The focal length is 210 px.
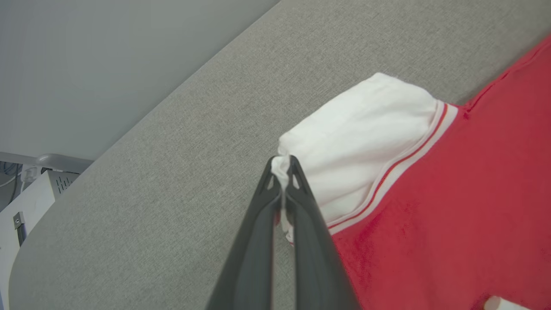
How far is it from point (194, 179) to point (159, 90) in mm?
373

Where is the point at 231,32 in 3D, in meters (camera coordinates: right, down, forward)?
(-0.100, -0.258, 0.466)

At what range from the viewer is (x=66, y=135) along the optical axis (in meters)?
0.452

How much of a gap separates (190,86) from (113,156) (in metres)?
0.138

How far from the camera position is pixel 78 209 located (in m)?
0.253

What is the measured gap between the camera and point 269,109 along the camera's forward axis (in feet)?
0.741

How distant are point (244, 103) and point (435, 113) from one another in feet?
0.578

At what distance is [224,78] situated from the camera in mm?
256

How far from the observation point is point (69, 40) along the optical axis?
31.8 centimetres

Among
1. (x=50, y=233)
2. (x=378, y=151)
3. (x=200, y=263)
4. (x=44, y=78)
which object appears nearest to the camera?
(x=378, y=151)

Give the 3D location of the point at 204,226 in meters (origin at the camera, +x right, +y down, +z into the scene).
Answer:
(-0.071, 0.077, 0.205)

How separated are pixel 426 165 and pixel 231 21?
45.8cm

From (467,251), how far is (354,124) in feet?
0.463

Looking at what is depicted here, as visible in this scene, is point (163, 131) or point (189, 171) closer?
point (189, 171)

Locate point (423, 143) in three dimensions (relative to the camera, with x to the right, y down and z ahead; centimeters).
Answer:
(10.6, -0.3, 15.0)

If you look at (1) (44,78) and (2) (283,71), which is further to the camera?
(1) (44,78)

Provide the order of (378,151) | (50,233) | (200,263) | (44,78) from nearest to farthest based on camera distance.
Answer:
(378,151) < (200,263) < (50,233) < (44,78)

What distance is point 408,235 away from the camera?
0.167 metres

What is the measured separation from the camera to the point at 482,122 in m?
0.178

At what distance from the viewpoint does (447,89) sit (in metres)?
0.193

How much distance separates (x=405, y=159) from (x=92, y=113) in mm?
588

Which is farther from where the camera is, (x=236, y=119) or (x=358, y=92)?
(x=236, y=119)

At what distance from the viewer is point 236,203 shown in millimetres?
204
